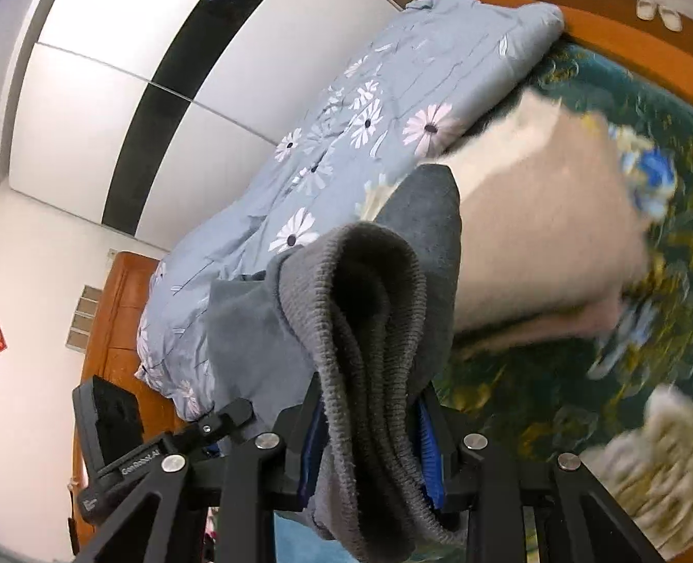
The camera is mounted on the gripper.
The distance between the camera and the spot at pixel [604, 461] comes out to 22.5 centimetres.
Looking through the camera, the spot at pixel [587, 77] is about 34.5 centimetres away.
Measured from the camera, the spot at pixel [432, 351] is 10.1 centimetres away.
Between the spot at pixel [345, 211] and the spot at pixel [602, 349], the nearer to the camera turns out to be the spot at pixel [602, 349].
